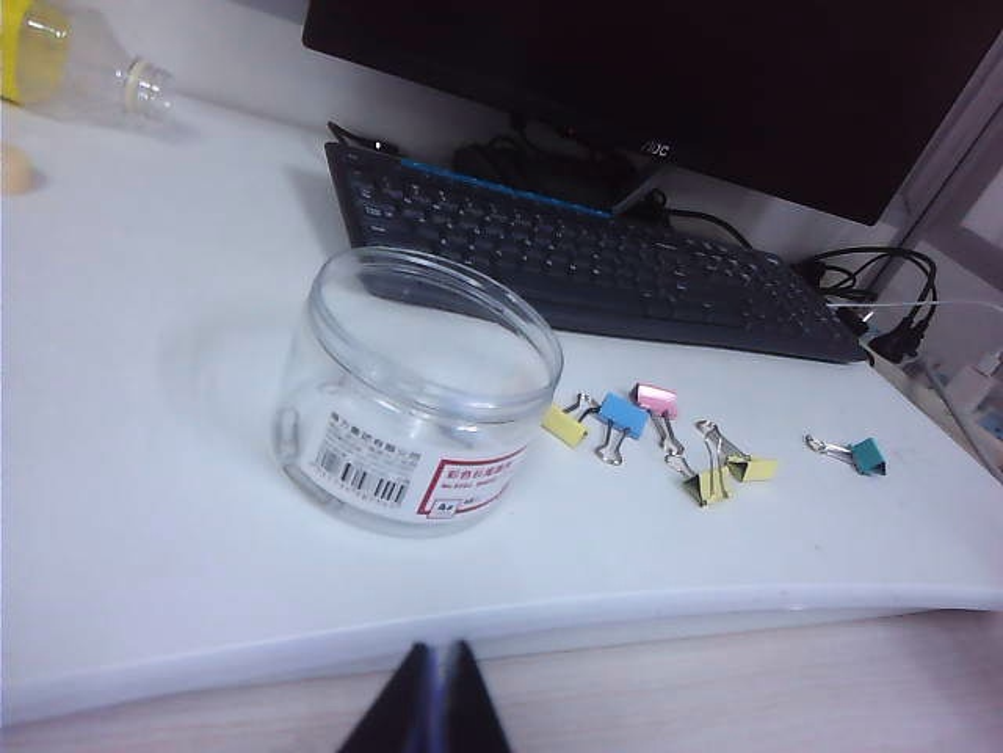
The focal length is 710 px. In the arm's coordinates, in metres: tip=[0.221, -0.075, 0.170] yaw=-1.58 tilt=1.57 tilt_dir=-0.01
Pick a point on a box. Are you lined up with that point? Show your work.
Box: pixel (414, 392)
Spot straight below the gripper: below the picture
Gap right in the picture ≈ -0.009 m
Gap up in the picture ≈ 0.130 m
Picture right, in the arm's axes = (cos(yaw), sin(yaw)) = (cos(-1.58), sin(-1.58)) = (-0.009, -1.000)
Picture up, in the arm's axes = (-sin(yaw), cos(yaw)) = (1.000, -0.009)
Move = gap right × picture right + gap up × picture up = -0.009 × (-0.009, -1.000) + 0.130 × (1.000, -0.009) = (0.130, 0.008) m
New position = tip + move = (0.221, -0.075) + (0.130, 0.008) = (0.351, -0.067) m
Length of the move = √(0.130² + 0.008²) = 0.130 m
Lined up (within 0.02 m)? 0.130 ≥ 0.02, so no
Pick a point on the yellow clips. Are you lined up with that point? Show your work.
Yellow clips: pixel (710, 482)
Spot straight below the gripper: below the picture
Gap right in the picture ≈ 0.153 m
Gap up in the picture ≈ 0.226 m
Picture right, in the arm's axes = (cos(yaw), sin(yaw)) = (cos(-1.58), sin(-1.58)) = (-0.009, -1.000)
Picture up, in the arm's axes = (-sin(yaw), cos(yaw)) = (1.000, -0.009)
Move = gap right × picture right + gap up × picture up = 0.153 × (-0.009, -1.000) + 0.226 × (1.000, -0.009) = (0.225, -0.155) m
New position = tip + move = (0.221, -0.075) + (0.225, -0.155) = (0.446, -0.230) m
Length of the move = √(0.225² + (-0.155)²) = 0.273 m
Lined up (within 0.02 m)? 0.273 ≥ 0.02, so no
